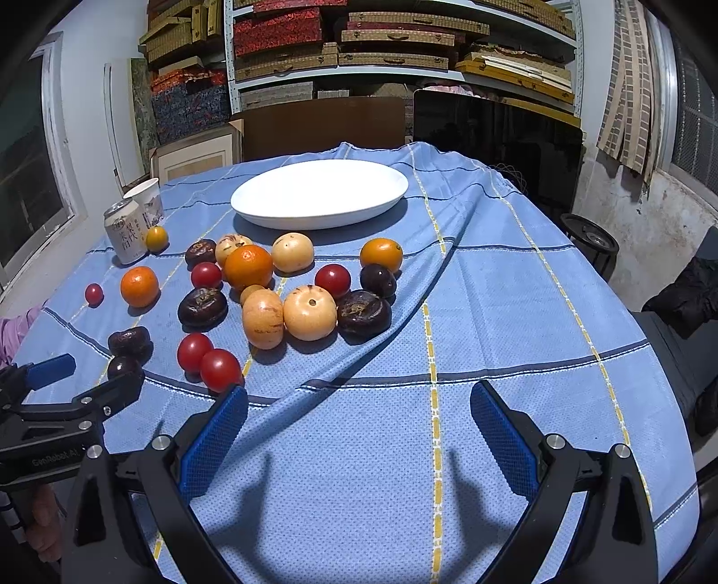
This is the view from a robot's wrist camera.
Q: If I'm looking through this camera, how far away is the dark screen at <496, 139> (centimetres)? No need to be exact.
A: 105
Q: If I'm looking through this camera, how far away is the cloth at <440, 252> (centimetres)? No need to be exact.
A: 26
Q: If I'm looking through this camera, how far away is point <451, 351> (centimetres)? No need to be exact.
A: 19
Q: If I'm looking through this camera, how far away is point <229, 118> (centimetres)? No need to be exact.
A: 114
